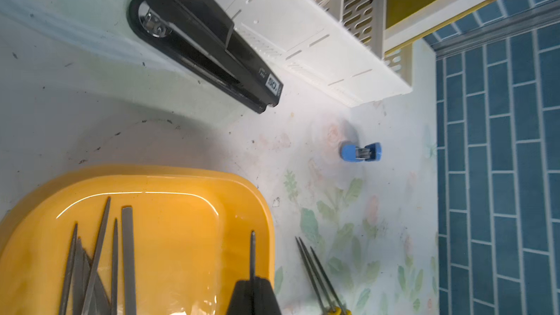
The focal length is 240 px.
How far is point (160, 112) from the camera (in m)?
0.208
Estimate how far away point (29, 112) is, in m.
0.158
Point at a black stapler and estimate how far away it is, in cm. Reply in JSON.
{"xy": [178, 20], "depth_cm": 17.3}
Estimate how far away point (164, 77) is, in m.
0.212
